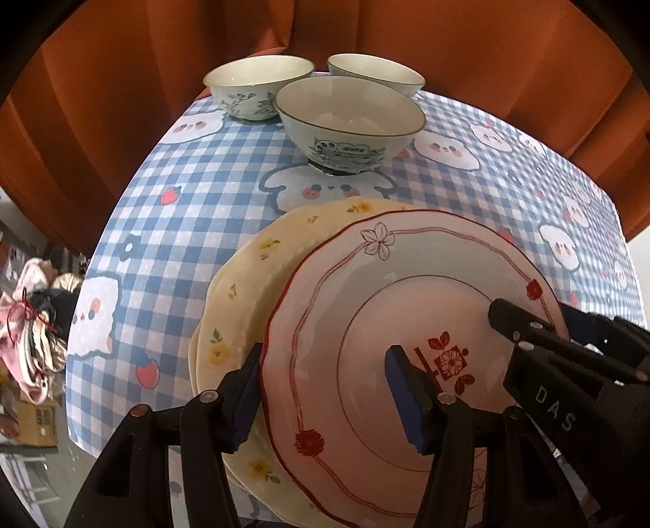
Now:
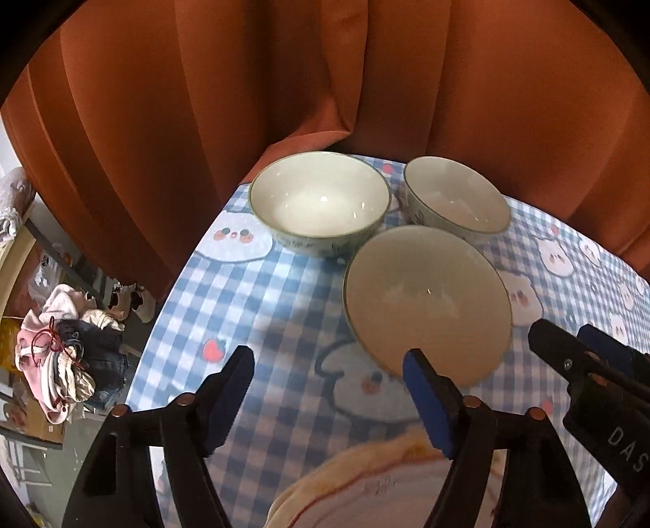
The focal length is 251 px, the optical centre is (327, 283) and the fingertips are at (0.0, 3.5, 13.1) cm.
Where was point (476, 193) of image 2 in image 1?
[396, 74]
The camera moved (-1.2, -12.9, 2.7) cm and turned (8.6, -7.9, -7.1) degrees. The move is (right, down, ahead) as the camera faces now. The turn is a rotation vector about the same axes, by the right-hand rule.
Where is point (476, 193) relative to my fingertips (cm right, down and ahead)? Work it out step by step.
In image 1: (396, 74)
Lens distortion: too large to triangulate
Depth by eye ≈ 24.8 cm
Right of the camera ≈ 17.8 cm
Down from the camera ≈ -10.8 cm
Offset = (right, down, depth) − fingertips = (17.8, -10.8, 24.8) − (0.0, 3.5, 13.1) = (17.8, -14.3, 11.7) cm
Would closing now pinch that exact spot? no
